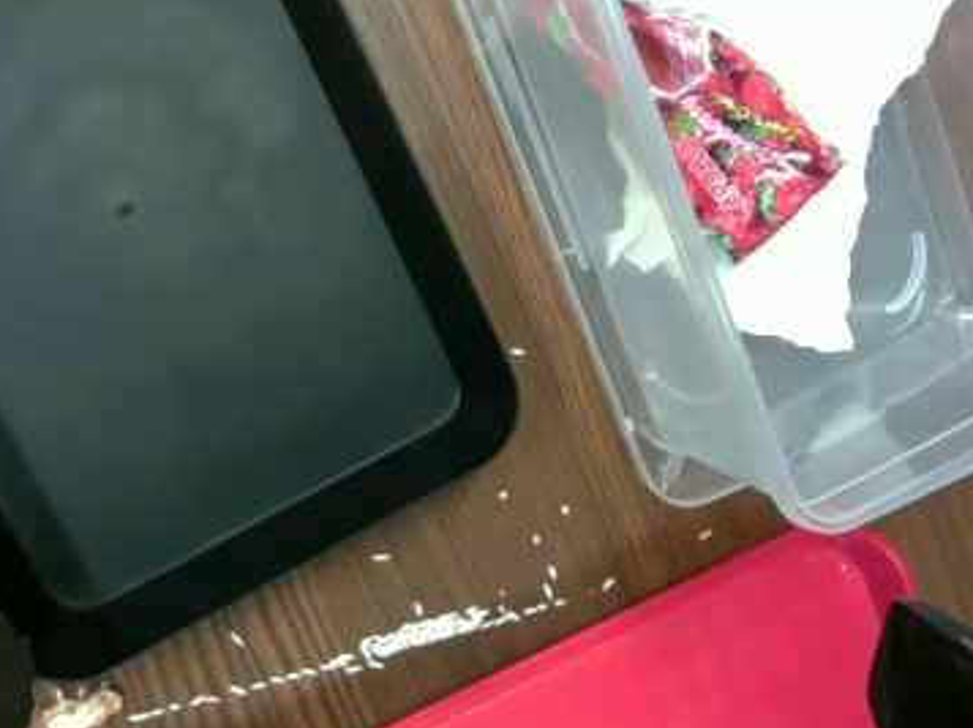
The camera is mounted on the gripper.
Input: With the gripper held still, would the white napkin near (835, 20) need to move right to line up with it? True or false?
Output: false
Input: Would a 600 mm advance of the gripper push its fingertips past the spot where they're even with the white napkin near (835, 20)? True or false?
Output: true
